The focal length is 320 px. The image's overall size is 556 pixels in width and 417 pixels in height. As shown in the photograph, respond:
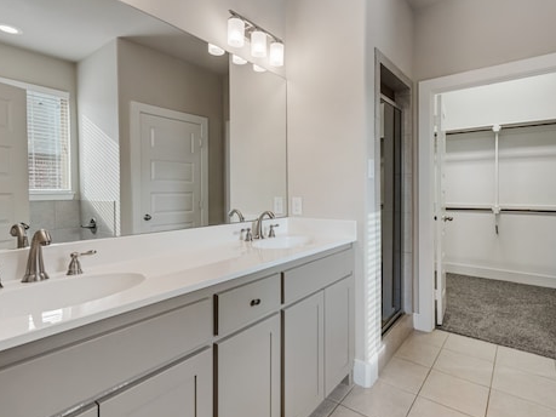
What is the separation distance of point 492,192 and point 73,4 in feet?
14.6

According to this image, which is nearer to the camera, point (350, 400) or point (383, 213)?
point (350, 400)

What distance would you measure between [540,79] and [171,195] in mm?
4164

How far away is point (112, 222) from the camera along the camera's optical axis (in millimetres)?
1445

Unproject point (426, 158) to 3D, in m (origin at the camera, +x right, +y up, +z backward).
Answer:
(1.23, 0.42, -2.55)

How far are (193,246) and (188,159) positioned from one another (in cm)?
47

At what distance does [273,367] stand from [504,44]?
2642mm

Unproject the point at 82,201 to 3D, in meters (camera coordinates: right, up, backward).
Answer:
(-0.80, 0.03, -1.37)

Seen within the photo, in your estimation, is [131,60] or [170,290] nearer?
[170,290]

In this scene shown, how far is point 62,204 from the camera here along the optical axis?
131cm

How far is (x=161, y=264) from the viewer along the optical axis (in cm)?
144

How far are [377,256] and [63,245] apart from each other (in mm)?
1698

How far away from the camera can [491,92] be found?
12.1 feet

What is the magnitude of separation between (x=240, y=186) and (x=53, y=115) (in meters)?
1.02

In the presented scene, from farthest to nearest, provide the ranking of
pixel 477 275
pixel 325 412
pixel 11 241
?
pixel 477 275, pixel 325 412, pixel 11 241

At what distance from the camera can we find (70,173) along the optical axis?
1341 mm

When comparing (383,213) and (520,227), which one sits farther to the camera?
(520,227)

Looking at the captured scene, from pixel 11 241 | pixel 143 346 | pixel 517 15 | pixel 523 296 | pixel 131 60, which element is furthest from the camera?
pixel 523 296

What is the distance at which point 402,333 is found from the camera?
252 centimetres

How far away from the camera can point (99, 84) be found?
1.40 metres

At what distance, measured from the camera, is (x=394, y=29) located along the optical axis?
226 cm

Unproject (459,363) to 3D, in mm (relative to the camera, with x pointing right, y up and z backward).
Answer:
(1261, -1060, -2219)

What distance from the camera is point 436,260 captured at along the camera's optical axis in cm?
266
